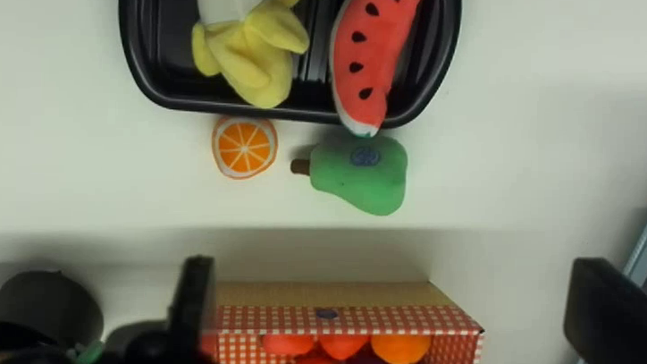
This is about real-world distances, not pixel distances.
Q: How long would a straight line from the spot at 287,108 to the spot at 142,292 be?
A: 252 millimetres
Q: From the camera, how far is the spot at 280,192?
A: 601 millimetres
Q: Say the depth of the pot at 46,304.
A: 568 millimetres
